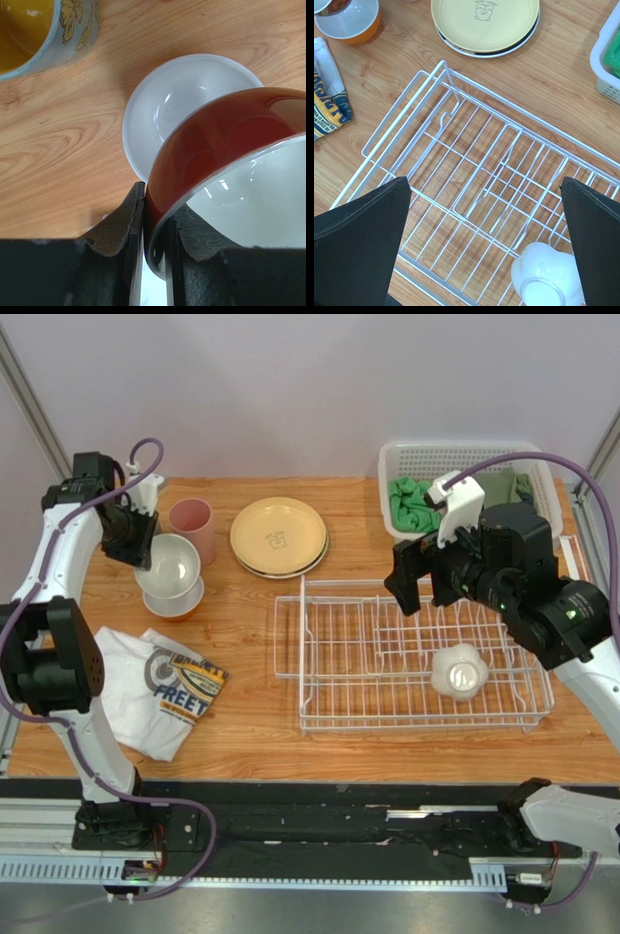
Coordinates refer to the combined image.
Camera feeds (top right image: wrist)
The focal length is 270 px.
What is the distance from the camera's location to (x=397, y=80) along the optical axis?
1.718 ft

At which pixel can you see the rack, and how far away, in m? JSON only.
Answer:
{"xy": [486, 159], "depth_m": 0.468}

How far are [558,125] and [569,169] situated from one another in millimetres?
79

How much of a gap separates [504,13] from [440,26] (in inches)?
4.92

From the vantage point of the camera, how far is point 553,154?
1.506 feet

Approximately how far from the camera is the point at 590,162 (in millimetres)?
450

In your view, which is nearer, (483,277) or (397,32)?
(483,277)

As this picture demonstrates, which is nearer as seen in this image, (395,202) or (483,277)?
(395,202)

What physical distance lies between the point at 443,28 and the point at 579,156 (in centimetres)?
33.7

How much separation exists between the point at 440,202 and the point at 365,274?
0.365 metres

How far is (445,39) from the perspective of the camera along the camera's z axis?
1.654ft

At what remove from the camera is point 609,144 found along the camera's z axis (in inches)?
17.81

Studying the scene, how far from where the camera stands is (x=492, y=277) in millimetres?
426

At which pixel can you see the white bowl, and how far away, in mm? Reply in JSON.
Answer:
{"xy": [546, 281], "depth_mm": 315}

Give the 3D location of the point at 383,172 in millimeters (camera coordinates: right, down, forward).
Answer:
(-144, 34, 488)

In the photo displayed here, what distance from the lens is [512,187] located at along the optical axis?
1.477 ft

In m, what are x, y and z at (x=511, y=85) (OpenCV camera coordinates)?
(0.081, -0.122, 0.496)

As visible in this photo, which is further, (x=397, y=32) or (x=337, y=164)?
(x=397, y=32)

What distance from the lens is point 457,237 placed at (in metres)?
0.448
